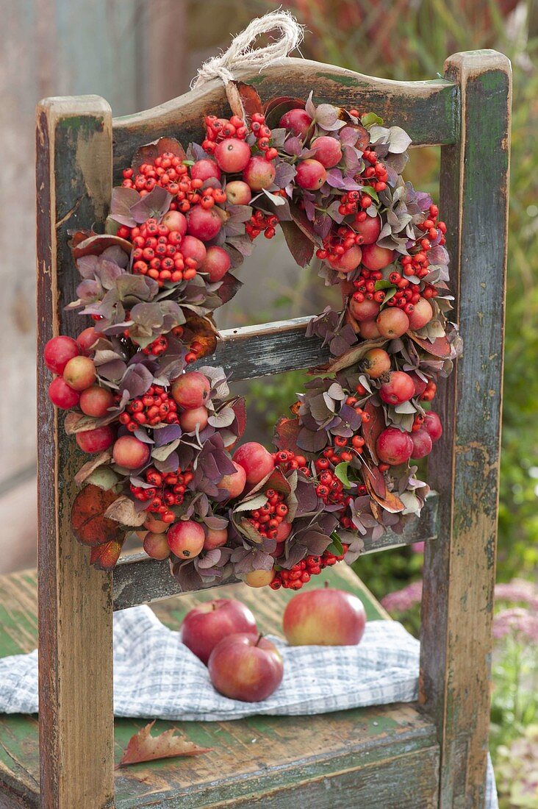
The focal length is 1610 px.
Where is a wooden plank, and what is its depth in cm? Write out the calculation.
Pixel: (298, 81)
Edges: (114, 120), (456, 93)
Apparent span = sqrt((456 - 114)^2 + (120 - 93)^2) = 343 px
Actual span ≈ 24.1 cm
Depth = focal length * actual span / apparent span = 1610 * 24.1 / 343 = 113.1 cm
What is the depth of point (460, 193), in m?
1.215
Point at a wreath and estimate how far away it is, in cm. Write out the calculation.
Pixel: (174, 329)
Edges: (198, 588), (311, 95)
Apparent span = sqrt((311 - 198)^2 + (588 - 95)^2) = 506 px
Actual span ≈ 34.7 cm
Depth = focal length * actual span / apparent span = 1610 * 34.7 / 506 = 110.4 cm
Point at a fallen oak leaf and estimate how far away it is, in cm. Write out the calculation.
Pixel: (158, 746)
Edges: (125, 750), (212, 747)
Apparent span = sqrt((212 - 125)^2 + (750 - 747)^2) = 87 px
Actual span ≈ 6.8 cm
Depth = focal length * actual span / apparent span = 1610 * 6.8 / 87 = 125.8 cm
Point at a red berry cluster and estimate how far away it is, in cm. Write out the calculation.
Pixel: (305, 571)
Edges: (270, 587), (348, 547)
Apparent span = sqrt((348 - 270)^2 + (587 - 547)^2) = 88 px
Actual span ≈ 6.3 cm
Depth = focal length * actual span / apparent span = 1610 * 6.3 / 88 = 115.3 cm
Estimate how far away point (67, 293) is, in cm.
107.9
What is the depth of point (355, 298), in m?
1.162
